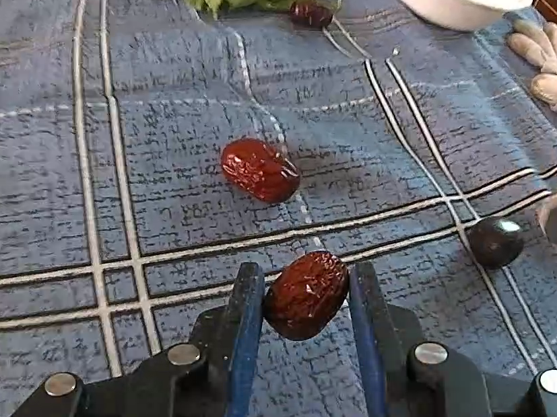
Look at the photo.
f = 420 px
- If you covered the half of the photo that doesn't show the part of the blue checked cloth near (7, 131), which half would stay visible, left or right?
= left
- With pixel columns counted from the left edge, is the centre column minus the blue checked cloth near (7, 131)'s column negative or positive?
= positive
